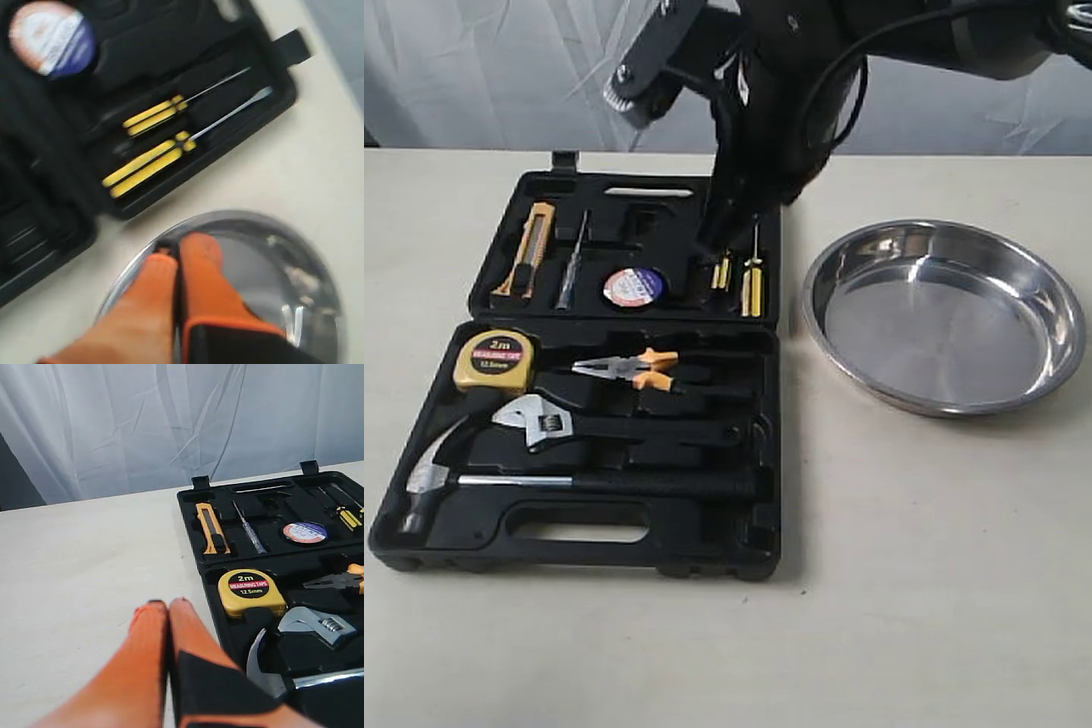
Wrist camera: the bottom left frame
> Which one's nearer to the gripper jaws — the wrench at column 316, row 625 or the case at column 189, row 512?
The wrench.
